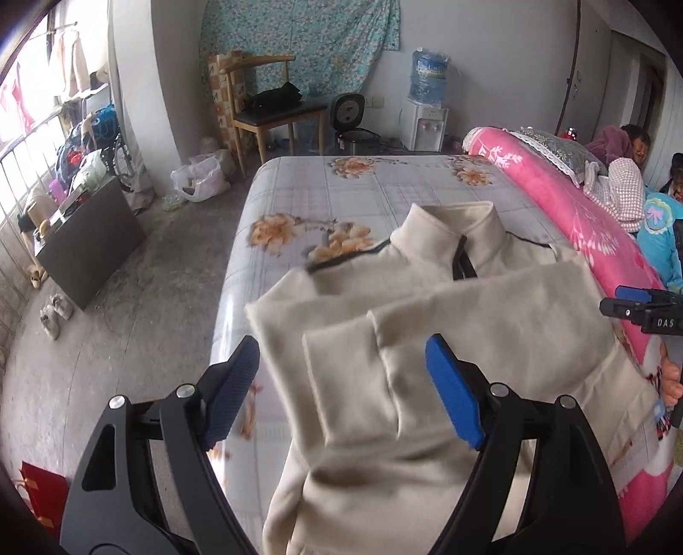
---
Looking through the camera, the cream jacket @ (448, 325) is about 26.7 cm away.
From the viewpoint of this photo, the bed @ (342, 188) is 47.3 cm away.
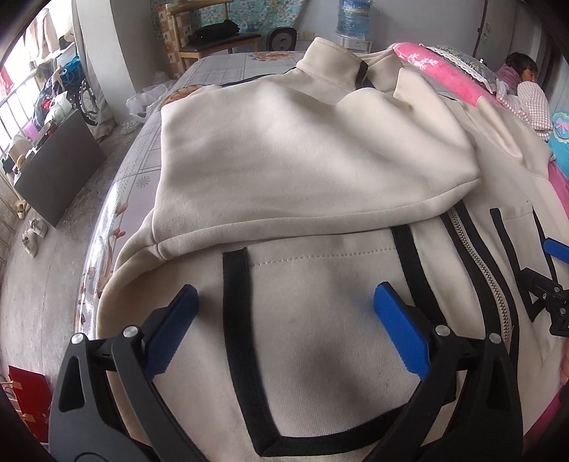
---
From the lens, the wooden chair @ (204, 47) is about 78.8 cm away.
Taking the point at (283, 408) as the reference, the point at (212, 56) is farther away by 32.1 cm.
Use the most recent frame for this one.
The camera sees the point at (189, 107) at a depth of 18.8 cm.
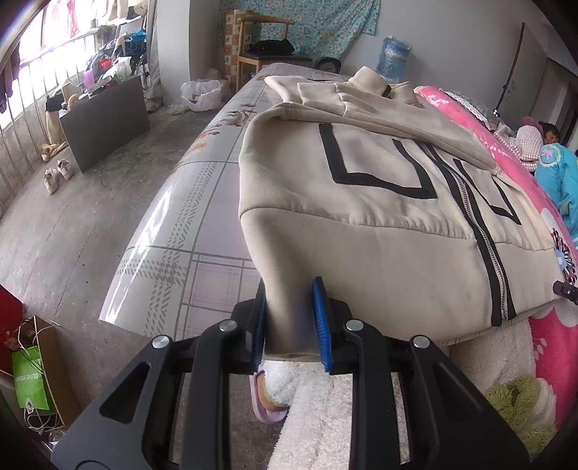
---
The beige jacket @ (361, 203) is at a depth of 16.8 cm.
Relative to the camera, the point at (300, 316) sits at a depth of 10.3 cm.
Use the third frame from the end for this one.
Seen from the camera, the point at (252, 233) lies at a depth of 38.4 cm.
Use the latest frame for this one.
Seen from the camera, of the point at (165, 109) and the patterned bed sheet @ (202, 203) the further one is the point at (165, 109).
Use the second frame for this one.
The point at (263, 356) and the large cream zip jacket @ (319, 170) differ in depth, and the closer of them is the point at (263, 356).
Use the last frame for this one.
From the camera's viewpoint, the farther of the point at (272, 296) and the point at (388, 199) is the point at (388, 199).
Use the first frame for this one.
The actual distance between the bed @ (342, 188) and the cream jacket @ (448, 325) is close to 31.9 cm.
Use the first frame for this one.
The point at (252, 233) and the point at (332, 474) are 34.0 cm apart.
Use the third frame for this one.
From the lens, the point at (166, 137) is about 109.3 cm away.
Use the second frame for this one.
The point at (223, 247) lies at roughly 12.3 cm from the camera.
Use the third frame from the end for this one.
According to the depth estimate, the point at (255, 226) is 39.4 cm from the camera.
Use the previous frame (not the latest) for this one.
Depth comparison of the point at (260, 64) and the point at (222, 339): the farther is the point at (260, 64).
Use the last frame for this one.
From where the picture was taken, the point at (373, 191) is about 18.3 cm away.
